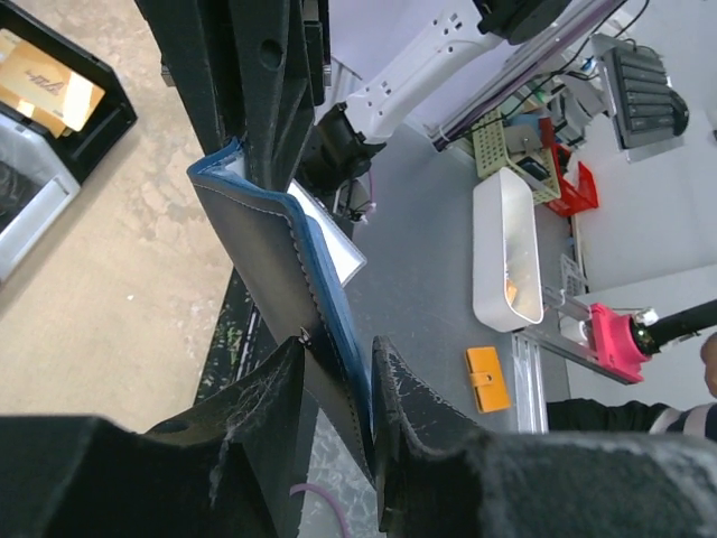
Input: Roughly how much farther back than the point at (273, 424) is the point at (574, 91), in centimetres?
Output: Close to 73.0 cm.
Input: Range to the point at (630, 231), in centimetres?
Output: Around 276.7 cm.
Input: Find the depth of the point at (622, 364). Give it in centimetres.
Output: It's 96.7 cm away.
